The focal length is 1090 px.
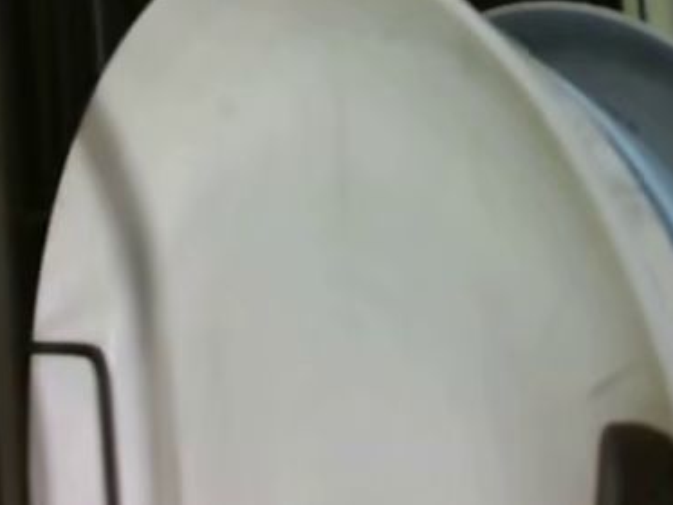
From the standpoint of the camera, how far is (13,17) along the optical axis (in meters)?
0.297

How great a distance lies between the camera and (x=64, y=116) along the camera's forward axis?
302mm

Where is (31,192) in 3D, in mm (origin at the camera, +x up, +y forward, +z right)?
(16, 295, -80)

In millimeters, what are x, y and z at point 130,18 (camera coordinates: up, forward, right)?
(67, 315, -58)

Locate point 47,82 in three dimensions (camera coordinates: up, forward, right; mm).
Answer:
(46, 301, -78)

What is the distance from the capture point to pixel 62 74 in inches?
11.93

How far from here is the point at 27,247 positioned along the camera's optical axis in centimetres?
28.8

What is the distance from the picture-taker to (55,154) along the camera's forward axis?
30.0 cm

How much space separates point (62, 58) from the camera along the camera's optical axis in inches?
11.95

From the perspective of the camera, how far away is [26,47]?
11.75 inches

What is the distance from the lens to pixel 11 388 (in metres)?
0.174

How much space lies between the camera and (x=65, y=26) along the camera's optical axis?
0.305m
